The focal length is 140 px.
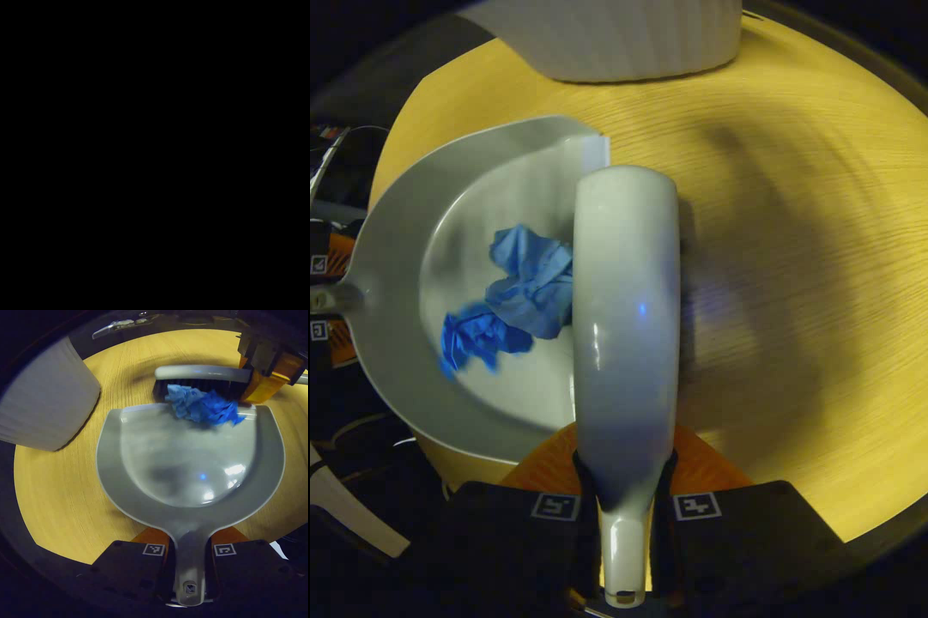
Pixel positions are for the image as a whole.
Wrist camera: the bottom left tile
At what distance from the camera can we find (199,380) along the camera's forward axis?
12.8 cm

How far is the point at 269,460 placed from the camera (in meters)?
0.107

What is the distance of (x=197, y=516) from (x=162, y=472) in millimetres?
67

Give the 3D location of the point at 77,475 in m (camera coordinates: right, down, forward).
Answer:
(-0.126, 0.020, 0.193)

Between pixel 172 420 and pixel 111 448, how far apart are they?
8.3cm

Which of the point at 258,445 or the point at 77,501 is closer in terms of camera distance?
the point at 258,445

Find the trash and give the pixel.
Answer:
[204,406]

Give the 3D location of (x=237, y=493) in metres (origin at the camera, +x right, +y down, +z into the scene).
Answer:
(0.087, 0.037, 0.123)

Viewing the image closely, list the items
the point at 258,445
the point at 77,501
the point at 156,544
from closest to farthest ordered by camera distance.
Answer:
the point at 156,544, the point at 258,445, the point at 77,501

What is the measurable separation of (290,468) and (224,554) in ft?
0.554

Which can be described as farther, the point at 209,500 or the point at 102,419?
the point at 102,419

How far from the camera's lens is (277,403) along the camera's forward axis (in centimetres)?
13.2

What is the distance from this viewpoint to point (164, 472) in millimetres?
154

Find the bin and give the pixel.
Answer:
(43, 395)

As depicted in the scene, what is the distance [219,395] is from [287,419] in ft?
0.426

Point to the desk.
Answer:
(56, 503)

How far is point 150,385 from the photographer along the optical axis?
18.7 cm

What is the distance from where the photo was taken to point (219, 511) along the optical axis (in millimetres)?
114

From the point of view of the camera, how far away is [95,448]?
191mm

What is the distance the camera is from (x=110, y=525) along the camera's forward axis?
0.167 metres

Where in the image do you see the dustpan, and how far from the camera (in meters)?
(189,481), 0.145 meters
